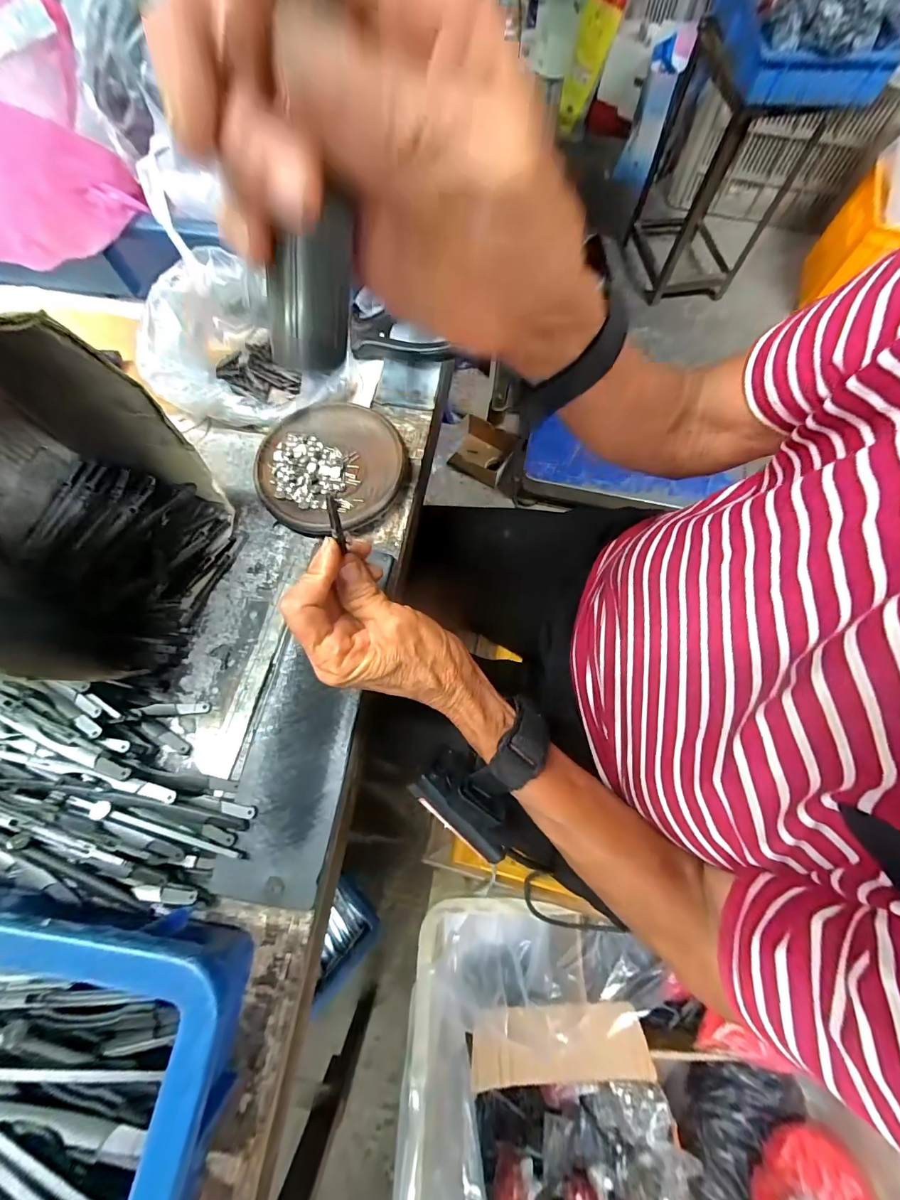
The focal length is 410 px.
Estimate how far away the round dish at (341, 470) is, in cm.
32.1
